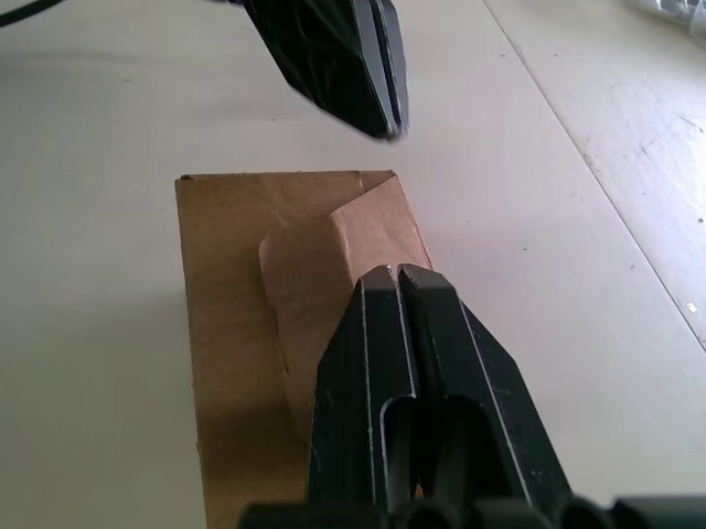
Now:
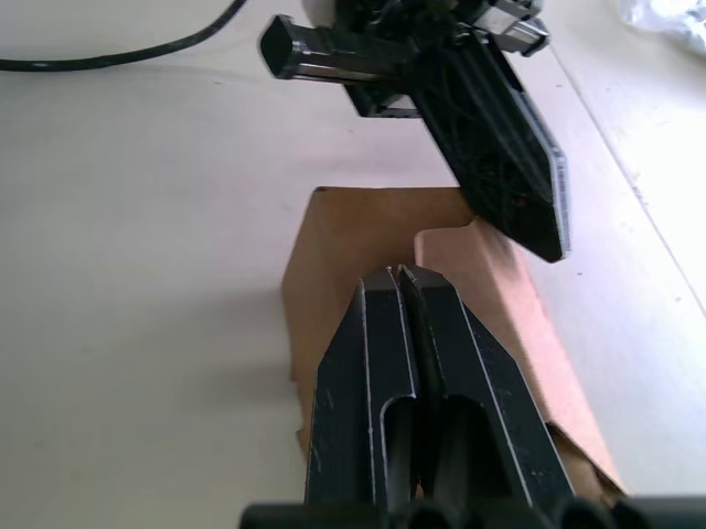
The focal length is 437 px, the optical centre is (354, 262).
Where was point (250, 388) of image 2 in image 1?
[147, 401]
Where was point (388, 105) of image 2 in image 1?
moved
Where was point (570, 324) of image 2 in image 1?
[512, 303]
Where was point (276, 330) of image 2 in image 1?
[177, 335]
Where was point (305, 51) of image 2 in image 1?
moved
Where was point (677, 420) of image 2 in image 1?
[630, 396]
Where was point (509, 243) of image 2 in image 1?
moved
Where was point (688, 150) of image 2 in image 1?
[643, 111]
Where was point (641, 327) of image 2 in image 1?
[591, 300]
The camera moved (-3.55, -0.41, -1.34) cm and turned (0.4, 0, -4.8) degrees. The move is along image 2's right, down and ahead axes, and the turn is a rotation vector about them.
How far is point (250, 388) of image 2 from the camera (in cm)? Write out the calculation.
Match in image 1: (147, 401)
Lens distortion: small
With the camera's turn undone = (147, 401) rotated by (-0.4, 0, 4.8) degrees = (136, 386)
Parallax in x = 136 - 250 = -114 px
Pixels from centre = 136 - 354 = -218 px
Depth = (focal length × move right - pixels from centre × move ahead) / parallax = (437 × (-3.55) - (-218) × (-1.34)) / (-114) = (-1551.35 - 292.12) / (-114) = -1843.47 / (-114) = 16.2 cm
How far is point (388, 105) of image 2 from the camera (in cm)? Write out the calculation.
Match in image 1: it moved, so can't triangulate
Depth by eye ≈ 15.3 cm
